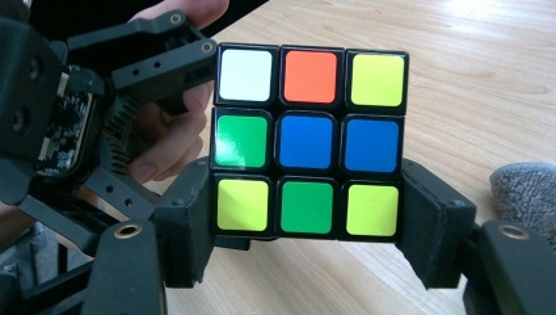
Check whether point column 348, row 251 lies at a greater depth than point column 201, row 189. Write 1 for yes and 0 for no. -> 1
how far between point column 156, row 72 and point column 348, row 251
(Unit: cm) -> 16.2 centimetres.
What's the as-the-crow-flies distance from point column 278, row 93 to point column 424, row 129 in cm? -> 20.4 centimetres.
Judge whether point column 156, row 72 lies more than 6.1 centimetres away from the camera. Write 1 for yes and 0 for no. -> 1
